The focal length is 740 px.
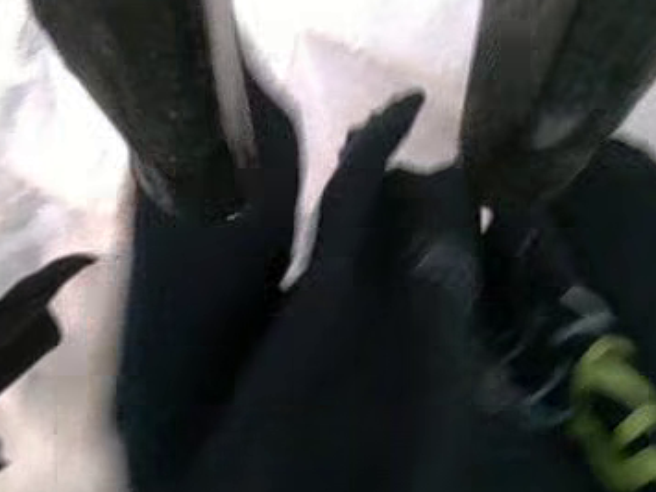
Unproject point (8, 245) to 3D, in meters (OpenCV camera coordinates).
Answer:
(-0.444, 0.000, 1.002)

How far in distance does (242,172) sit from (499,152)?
0.097 ft

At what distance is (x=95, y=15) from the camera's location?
0.061 meters

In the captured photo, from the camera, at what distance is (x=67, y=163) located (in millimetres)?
948

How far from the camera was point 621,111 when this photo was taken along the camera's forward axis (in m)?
0.079

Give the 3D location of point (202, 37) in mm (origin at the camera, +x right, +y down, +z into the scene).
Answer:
(-11, -18, 63)

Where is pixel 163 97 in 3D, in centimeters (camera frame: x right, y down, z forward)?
(-1.5, -1.4, 6.7)

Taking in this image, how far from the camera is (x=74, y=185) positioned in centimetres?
95.3

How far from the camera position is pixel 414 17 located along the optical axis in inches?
31.44

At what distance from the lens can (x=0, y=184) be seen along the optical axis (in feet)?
3.217

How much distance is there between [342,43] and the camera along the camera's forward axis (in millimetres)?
819

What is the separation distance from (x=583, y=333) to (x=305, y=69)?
0.724 metres

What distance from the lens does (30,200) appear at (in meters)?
0.976

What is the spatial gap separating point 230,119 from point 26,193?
0.985 metres

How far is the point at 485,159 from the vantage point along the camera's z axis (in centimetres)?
9.0
